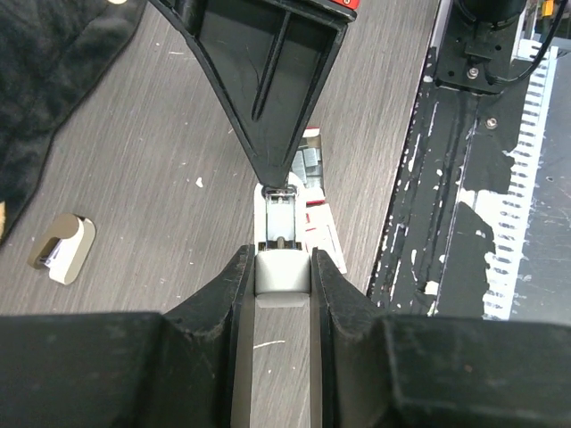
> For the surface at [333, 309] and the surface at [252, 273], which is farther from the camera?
the surface at [252, 273]
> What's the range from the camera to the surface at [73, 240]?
333 mm
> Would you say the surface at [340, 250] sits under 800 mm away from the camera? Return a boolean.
true
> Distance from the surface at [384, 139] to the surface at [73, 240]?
322 mm
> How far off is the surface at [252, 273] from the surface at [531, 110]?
371 mm
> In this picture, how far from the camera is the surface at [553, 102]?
353 mm
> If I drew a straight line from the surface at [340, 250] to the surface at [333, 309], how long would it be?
250 mm
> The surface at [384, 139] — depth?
359 mm
